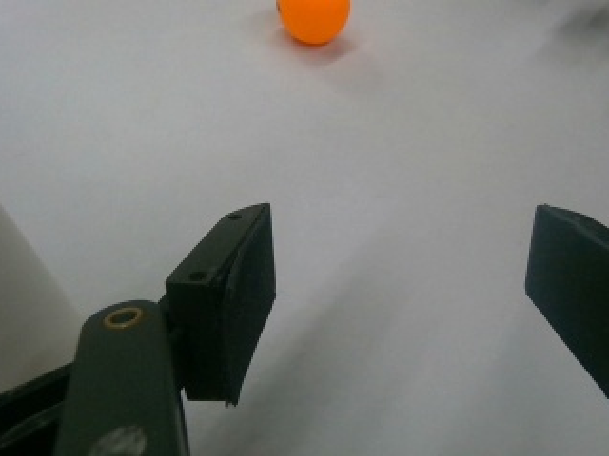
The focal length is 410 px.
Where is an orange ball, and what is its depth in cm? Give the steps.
Position in the image: (313, 18)
Endpoints: (284, 22), (345, 22)
Apparent span = 345 - 284 = 61 px
Real span: about 3.3 cm
Depth = focal length * real span / apparent span = 410 * 3.3 / 61 = 22.2 cm
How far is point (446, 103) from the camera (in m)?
0.230
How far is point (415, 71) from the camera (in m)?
0.243
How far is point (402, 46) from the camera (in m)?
0.255
